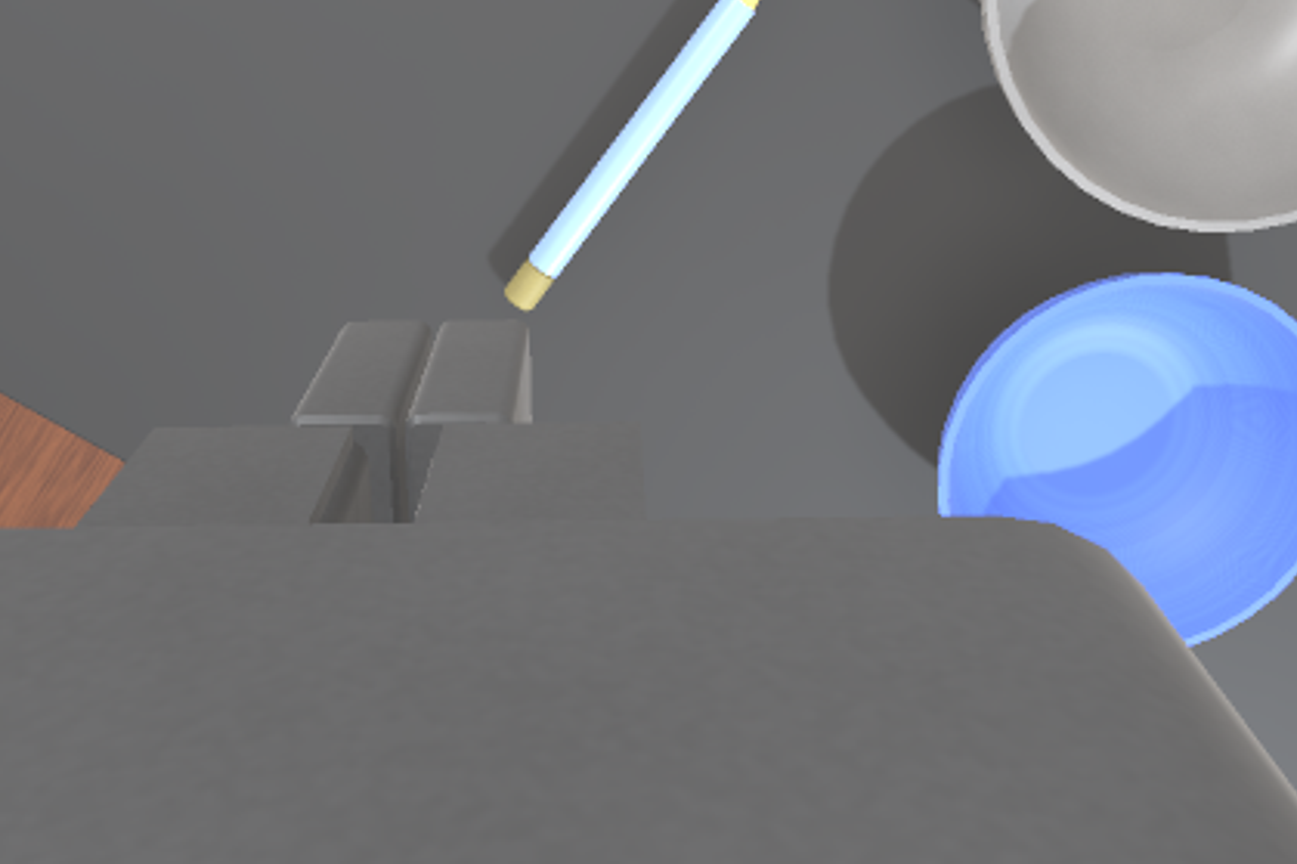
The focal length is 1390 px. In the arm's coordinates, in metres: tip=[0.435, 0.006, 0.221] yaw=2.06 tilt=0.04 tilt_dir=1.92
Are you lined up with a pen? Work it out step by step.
Pen: pixel (642, 131)
Spot straight below the gripper: (517, 34)
Gap right in the image ≈ 0.038 m
Gap up in the image ≈ -0.029 m
Image right, in the arm's axes = (cos(yaw), sin(yaw)) = (cos(2.06), sin(2.06)) = (-0.470, 0.883)
Image up, in the arm's axes = (-sin(yaw), cos(yaw)) = (-0.883, -0.470)
Move = gap right × image right + gap up × image up = 0.038 × (-0.470, 0.883) + (-0.029) × (-0.883, -0.470) = (0.008, 0.047) m
New position = tip + move = (0.435, 0.006) + (0.008, 0.047) = (0.443, 0.053) m
Distance to move = √(0.008² + 0.047²) = 0.048 m
Lined up (within 0.02 m)? 0.048 ≥ 0.02, so no
